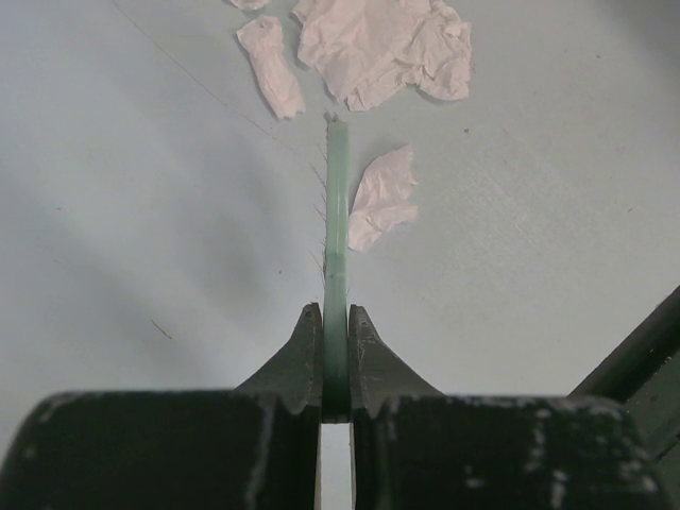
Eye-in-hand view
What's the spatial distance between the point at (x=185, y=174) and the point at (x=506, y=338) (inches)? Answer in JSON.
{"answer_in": 13.2}

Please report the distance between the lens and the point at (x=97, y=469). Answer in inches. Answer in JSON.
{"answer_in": 1.6}

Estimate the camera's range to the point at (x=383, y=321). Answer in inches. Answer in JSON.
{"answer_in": 15.2}

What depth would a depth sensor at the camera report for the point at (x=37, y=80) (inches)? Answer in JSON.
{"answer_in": 14.7}

